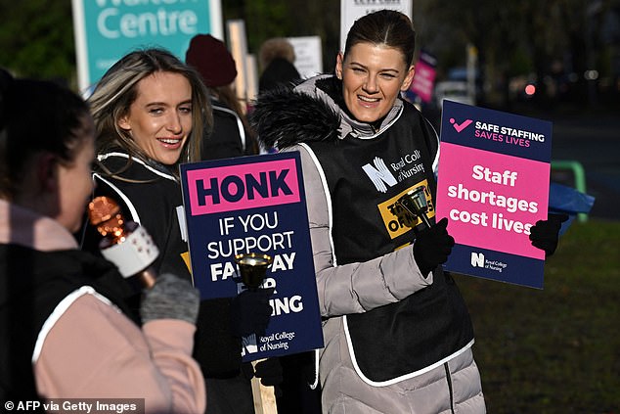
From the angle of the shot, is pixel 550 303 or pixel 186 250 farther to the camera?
pixel 550 303

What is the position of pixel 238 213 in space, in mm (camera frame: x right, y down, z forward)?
(-241, 23, 3973)

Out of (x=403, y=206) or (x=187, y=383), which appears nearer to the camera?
(x=187, y=383)

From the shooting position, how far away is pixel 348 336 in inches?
161

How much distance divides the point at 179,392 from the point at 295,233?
5.22 feet

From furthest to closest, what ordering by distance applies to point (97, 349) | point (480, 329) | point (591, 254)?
1. point (591, 254)
2. point (480, 329)
3. point (97, 349)

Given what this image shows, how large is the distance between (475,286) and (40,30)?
5185 centimetres

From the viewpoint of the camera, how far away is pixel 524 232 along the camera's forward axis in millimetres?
4332

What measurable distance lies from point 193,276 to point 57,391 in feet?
5.09

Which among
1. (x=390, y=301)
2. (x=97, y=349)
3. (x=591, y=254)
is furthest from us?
(x=591, y=254)

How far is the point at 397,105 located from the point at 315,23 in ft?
198

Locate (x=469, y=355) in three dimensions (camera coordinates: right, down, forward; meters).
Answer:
(0.58, 0.54, 4.27)

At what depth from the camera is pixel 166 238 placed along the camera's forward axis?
13.2 ft

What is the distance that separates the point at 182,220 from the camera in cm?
404

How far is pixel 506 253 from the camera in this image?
4.32 meters

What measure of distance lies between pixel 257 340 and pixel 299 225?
0.41 meters

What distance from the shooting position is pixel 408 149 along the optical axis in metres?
4.20

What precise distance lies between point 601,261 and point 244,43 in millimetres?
4846

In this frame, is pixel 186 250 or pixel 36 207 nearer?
pixel 36 207

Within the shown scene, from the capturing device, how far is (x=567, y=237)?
49.2 ft

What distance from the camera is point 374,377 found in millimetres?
4059

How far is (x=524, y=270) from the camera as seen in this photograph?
14.2 ft

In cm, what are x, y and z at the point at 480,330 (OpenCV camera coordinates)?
(142, 103, 988)
